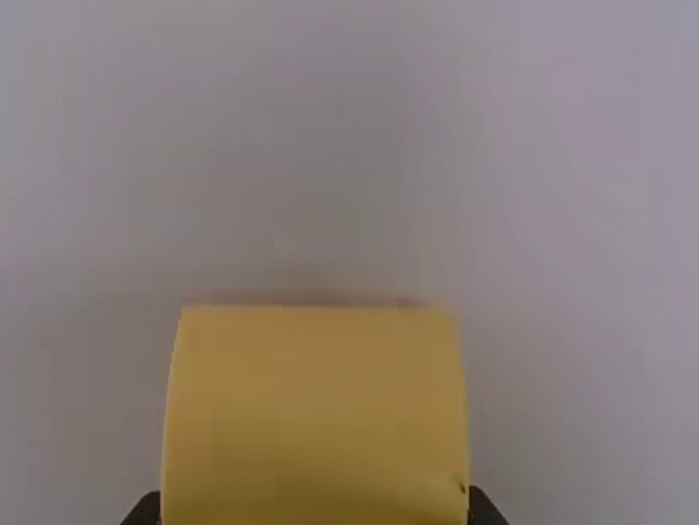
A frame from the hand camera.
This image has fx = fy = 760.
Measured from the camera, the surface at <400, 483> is 3.2 in away.
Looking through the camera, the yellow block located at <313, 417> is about 3.2 in away.
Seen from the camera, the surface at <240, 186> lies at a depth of 3.8 in.
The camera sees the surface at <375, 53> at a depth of 3.7 in.
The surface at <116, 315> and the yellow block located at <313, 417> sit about 1.3 in from each other.
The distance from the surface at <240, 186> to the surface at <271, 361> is 1.0 in.
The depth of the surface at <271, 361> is 3.3 in.
